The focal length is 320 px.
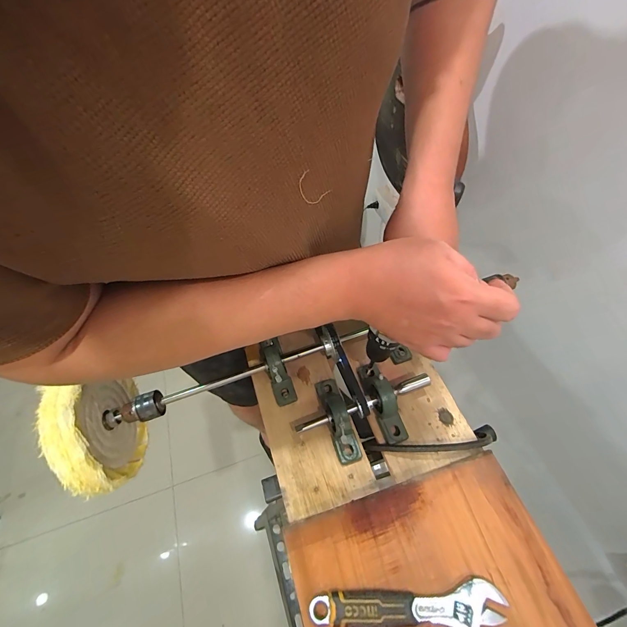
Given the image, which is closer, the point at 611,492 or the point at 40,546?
the point at 611,492

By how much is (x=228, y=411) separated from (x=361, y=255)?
1187mm

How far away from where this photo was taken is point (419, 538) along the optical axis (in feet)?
1.253

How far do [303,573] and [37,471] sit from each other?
1.495 metres

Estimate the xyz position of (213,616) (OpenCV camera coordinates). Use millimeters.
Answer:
(-301, 913, 972)

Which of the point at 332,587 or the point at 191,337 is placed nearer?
the point at 191,337

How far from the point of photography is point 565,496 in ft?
2.341

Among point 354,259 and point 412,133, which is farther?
point 412,133

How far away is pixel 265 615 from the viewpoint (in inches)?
39.19

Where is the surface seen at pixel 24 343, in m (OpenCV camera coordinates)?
(-0.194, 0.020, 0.217)

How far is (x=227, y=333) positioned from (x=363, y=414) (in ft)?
0.869

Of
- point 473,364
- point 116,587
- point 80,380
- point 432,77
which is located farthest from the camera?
point 116,587

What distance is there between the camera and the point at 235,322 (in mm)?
277

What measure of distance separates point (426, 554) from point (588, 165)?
0.575 meters

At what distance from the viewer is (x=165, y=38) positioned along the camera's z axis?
14.3cm

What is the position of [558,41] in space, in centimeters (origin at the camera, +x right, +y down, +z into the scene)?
(34.4, -38.2, 45.3)

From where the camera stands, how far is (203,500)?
113.3 cm

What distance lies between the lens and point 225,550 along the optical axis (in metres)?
1.083

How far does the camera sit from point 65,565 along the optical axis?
1.236 m

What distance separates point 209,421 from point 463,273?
3.999 feet

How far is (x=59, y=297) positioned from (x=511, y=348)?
2.699 feet

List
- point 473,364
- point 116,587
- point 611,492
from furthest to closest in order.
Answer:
point 116,587 > point 473,364 > point 611,492

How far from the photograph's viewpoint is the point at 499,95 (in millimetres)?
559
